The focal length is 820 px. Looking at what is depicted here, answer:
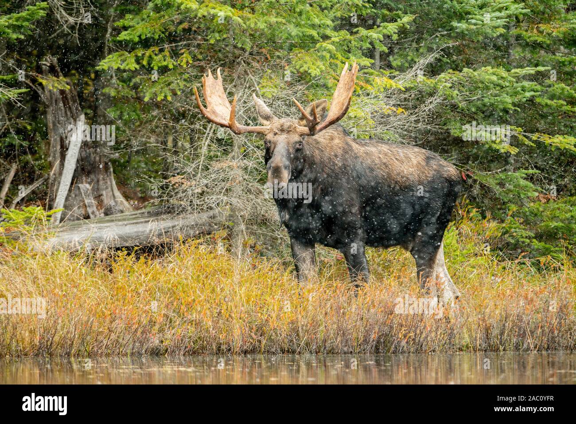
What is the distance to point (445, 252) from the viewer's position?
11.5 meters

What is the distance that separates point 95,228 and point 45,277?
2422mm

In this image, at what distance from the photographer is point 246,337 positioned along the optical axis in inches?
317

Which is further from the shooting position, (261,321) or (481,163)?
(481,163)

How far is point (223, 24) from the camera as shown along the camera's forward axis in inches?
451

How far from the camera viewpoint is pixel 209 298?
854 cm

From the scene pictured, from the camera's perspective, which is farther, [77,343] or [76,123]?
[76,123]

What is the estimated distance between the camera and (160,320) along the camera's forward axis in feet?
26.2

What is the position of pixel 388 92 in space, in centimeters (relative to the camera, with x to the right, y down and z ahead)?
(147, -175, 1196)

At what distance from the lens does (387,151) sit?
34.6ft

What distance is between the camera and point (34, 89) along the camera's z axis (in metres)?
13.1

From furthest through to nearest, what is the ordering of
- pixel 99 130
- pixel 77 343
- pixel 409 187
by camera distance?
pixel 99 130 → pixel 409 187 → pixel 77 343

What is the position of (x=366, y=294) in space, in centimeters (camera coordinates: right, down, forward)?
(86, 91, 903)

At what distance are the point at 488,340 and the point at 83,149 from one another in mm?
7811

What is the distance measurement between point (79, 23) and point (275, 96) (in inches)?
158

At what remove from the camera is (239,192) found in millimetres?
11148

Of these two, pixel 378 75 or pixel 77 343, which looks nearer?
pixel 77 343

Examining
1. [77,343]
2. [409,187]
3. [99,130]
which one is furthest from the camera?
[99,130]

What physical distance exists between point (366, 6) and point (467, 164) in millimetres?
3231

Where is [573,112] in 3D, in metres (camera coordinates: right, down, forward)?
(4.80, -1.67, 13.77)

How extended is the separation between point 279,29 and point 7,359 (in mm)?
5771

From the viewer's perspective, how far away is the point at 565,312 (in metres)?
8.88

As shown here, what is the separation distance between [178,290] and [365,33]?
502 cm
